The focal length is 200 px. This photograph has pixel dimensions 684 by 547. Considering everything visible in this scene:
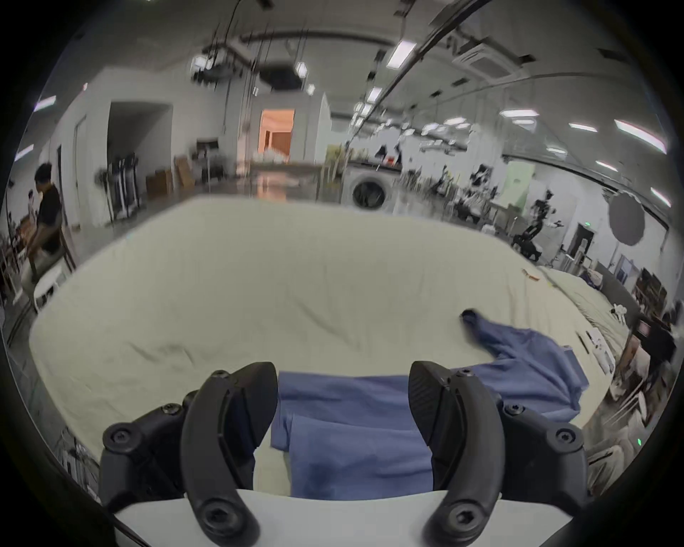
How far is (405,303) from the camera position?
41.4 cm

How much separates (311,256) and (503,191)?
639.0 cm

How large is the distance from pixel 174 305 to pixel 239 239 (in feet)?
0.999

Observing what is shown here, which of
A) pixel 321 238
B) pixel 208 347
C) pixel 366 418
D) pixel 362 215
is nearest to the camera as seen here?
pixel 366 418

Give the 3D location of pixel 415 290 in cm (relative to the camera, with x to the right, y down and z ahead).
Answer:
(17.3, 3.8, 46.2)

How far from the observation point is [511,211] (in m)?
3.732

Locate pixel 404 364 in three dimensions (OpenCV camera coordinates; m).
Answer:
(0.096, 0.140, 0.283)

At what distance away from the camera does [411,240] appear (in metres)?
0.754

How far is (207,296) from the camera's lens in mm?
335

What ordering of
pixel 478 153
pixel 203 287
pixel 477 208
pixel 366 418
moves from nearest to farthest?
1. pixel 366 418
2. pixel 203 287
3. pixel 477 208
4. pixel 478 153

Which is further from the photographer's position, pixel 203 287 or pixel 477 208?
pixel 477 208

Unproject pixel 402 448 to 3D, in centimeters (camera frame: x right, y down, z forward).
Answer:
(7.1, 20.5, 17.2)

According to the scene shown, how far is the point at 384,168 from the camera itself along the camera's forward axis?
1.877m

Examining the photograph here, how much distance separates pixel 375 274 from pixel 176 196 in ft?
15.947

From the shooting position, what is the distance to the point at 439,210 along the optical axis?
4906 mm

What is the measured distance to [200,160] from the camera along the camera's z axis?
4.189 metres

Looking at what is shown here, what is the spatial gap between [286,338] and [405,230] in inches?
28.18

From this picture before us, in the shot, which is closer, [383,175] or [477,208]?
[383,175]

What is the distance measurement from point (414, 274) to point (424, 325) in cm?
19.3

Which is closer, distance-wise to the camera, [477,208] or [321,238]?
[321,238]

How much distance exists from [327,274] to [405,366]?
266 millimetres

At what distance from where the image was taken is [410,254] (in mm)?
633

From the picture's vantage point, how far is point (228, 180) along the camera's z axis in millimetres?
5054
